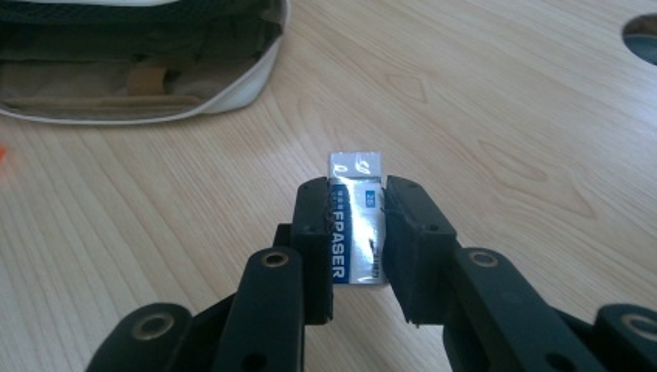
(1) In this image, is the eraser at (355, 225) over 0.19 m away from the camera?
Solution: No
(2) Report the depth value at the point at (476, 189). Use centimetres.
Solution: Roughly 16.5 cm.
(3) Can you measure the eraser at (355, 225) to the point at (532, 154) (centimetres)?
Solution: 12.9 cm
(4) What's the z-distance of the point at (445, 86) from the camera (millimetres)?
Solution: Around 198 mm.
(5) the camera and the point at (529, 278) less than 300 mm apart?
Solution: Yes
